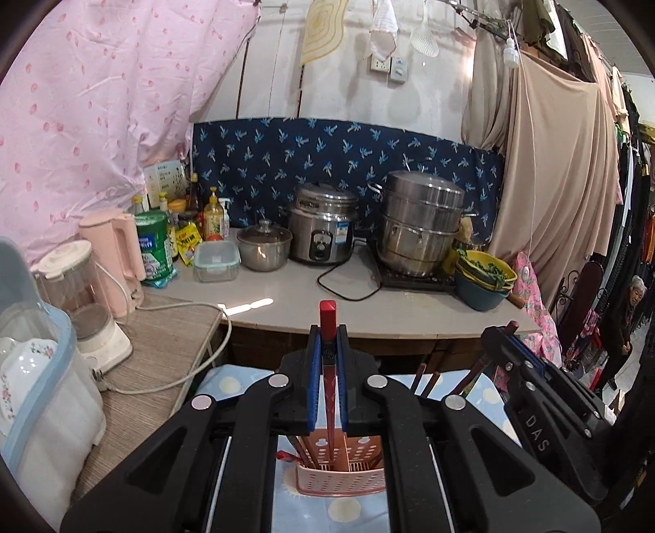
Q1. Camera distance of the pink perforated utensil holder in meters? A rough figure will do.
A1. 0.23 meters

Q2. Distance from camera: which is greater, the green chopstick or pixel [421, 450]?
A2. not found

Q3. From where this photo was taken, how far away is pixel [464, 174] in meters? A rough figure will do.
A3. 0.99 meters

